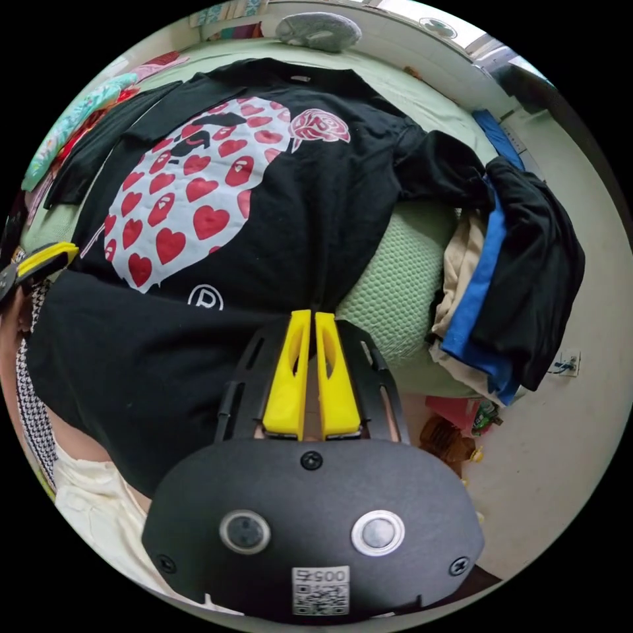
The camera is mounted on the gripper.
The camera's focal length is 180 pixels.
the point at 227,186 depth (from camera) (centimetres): 13.5
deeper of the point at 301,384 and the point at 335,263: point at 335,263
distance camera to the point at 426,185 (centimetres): 15.2
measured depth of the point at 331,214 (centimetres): 15.0
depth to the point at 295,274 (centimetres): 15.2
